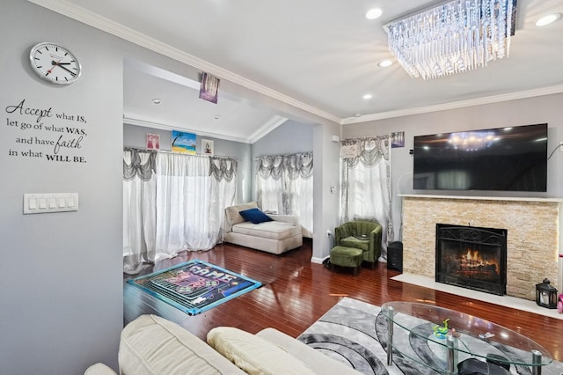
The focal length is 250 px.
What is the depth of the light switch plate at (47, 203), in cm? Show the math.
Endpoints: (22, 204), (78, 203)
True size: about 35.7 cm
Size in the image = sqrt((78 - 22)^2 + (204 - 203)^2) = 56 px
Distance = focal length * true size / size in the image = 250 * 35.7 / 56 = 159.4 cm
